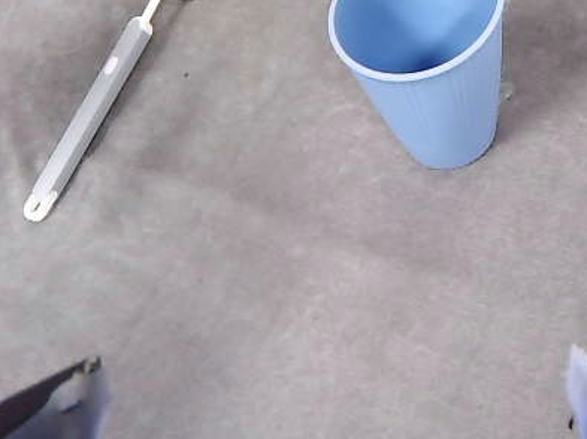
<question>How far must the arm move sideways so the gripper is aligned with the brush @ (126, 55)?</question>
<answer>I'd say 6.3 inches left.</answer>
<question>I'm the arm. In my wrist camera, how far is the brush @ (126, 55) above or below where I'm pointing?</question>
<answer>Should be 0.9 inches up.</answer>
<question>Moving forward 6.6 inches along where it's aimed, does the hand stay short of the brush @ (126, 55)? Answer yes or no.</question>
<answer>yes</answer>
